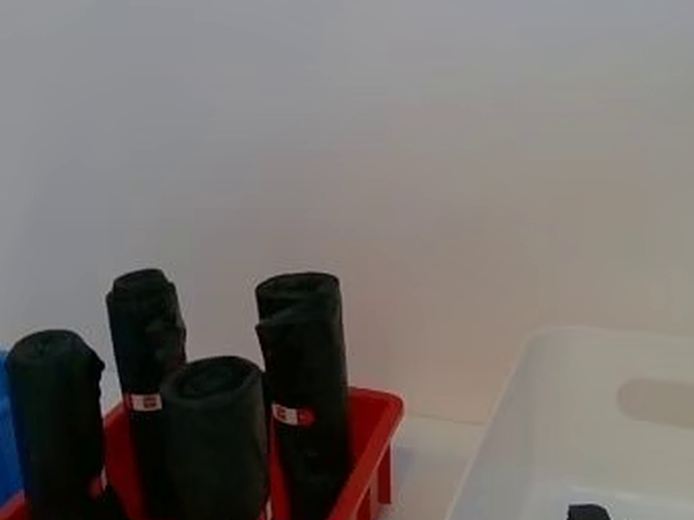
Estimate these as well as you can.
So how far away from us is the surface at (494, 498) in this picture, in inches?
17 inches or so.

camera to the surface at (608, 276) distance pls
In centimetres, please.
The surface at (608, 276) sits about 54 centimetres away.

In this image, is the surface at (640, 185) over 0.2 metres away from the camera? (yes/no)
yes

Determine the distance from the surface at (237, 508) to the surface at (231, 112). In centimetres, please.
32 centimetres

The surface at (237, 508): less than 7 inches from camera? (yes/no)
no

